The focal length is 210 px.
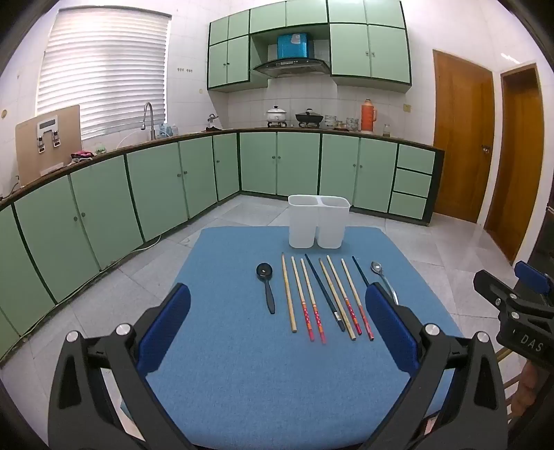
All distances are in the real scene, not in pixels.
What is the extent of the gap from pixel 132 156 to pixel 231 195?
4.510 ft

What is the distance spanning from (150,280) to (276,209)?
1347 millimetres

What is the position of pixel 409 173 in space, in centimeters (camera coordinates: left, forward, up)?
(-119.8, 164.2, 49.6)

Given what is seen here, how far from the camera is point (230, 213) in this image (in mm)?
2039

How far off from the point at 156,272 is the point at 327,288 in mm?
1185

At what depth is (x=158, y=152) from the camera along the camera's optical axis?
1323mm

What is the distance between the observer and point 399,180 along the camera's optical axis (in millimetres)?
1713

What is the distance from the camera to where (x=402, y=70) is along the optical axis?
129.8 cm

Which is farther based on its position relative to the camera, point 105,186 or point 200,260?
point 105,186

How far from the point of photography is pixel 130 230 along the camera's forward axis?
1.252m

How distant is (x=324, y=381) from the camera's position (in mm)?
235

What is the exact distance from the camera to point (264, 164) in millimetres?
2238

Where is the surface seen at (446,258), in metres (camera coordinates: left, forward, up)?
(-1.337, 1.296, -0.247)

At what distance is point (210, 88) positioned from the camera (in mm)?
2174

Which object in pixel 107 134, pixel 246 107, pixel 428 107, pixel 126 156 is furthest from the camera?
pixel 246 107

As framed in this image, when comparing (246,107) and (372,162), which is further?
(246,107)

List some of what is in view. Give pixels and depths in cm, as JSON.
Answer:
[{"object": "metal spoon", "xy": [381, 273], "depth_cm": 44.1}, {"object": "black spoon", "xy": [267, 284], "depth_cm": 42.3}, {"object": "blue table mat", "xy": [242, 363], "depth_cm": 26.4}, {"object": "white two-compartment holder", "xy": [319, 222], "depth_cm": 52.1}]

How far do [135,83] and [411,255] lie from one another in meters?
2.810
